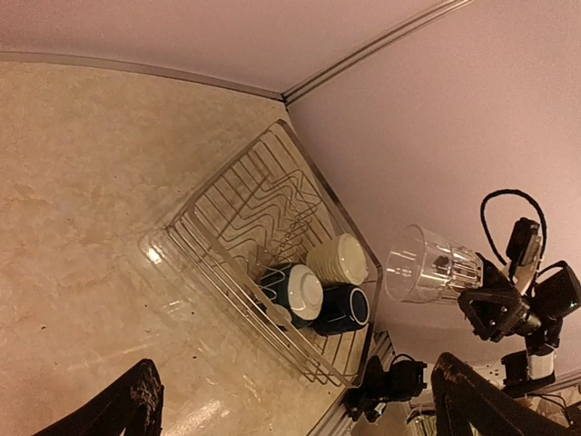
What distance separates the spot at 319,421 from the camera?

52.5 cm.

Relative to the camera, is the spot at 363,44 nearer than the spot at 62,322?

No.

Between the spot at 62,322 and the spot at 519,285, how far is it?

53.2 cm.

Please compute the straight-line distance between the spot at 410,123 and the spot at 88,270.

74.0 cm.

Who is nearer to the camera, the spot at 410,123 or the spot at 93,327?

The spot at 93,327.

